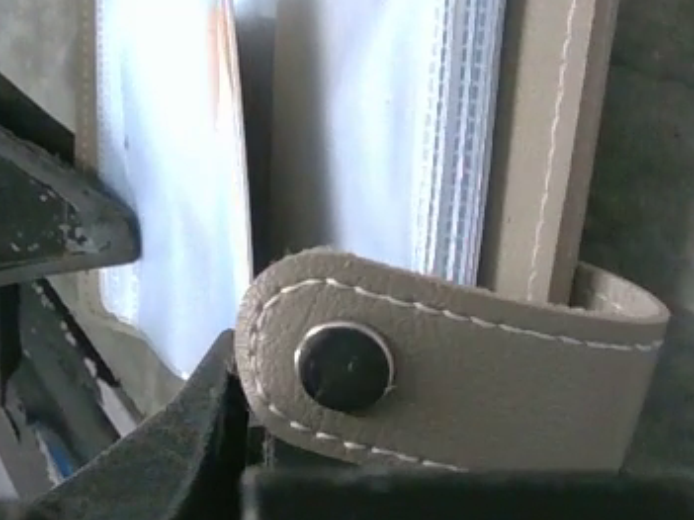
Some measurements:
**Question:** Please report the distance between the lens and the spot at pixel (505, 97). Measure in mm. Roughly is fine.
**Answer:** 102 mm

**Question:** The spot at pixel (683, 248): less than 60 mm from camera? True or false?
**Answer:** False

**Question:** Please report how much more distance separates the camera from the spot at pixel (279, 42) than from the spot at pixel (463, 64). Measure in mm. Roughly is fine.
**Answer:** 38 mm

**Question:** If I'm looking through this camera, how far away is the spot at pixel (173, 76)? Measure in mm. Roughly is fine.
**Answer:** 173 mm

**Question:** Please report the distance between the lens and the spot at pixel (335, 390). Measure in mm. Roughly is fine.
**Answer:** 87 mm

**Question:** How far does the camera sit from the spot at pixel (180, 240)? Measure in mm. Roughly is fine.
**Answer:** 183 mm

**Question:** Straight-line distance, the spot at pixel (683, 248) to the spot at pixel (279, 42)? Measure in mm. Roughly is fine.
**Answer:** 71 mm

